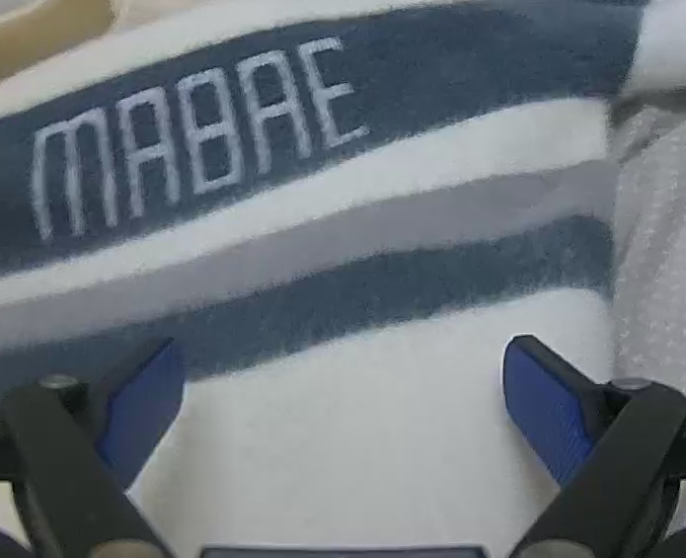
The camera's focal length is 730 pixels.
(1) Depth estimate for the spot at pixel (649, 43), please. Report lengths in cm. Reply in plain English.
Solution: The spot at pixel (649, 43) appears at a camera distance of 24.7 cm.
(2) How far is the spot at pixel (655, 105) from where the picture was taken (cm)? Reply in plain English.
Solution: The estimated depth of the spot at pixel (655, 105) from the camera is 25.0 cm.
(3) Which would the camera see as farther away: the spot at pixel (678, 366) or the spot at pixel (660, 30)? Reply in plain English.
Solution: Seen from the camera, of the spot at pixel (678, 366) and the spot at pixel (660, 30) the further one is the spot at pixel (660, 30).
(4) Distance from the spot at pixel (649, 43) to the spot at pixel (655, 105) (cm)? Reply in plain English.
Solution: As the crow flies, the spot at pixel (655, 105) to the spot at pixel (649, 43) is 2.4 cm.
